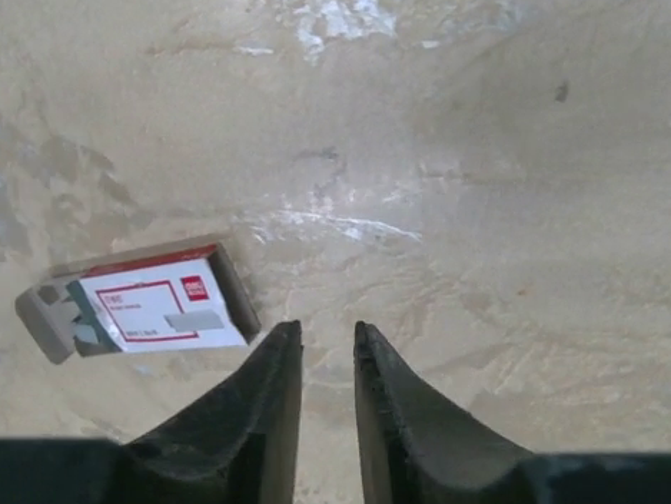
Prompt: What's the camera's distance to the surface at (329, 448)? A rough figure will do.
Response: Estimated at 11 in.

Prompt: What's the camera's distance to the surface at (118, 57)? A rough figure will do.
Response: Estimated at 8 in.

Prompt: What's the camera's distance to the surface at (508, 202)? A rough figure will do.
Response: Estimated at 7 in.

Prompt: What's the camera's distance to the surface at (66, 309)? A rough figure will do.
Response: Estimated at 11 in.

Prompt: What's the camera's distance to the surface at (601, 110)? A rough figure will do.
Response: Estimated at 6 in.

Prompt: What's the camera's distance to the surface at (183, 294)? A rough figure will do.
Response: Estimated at 9 in.

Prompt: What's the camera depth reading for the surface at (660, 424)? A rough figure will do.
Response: Roughly 8 in.

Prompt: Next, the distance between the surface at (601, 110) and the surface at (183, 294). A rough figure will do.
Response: The distance is about 6 in.

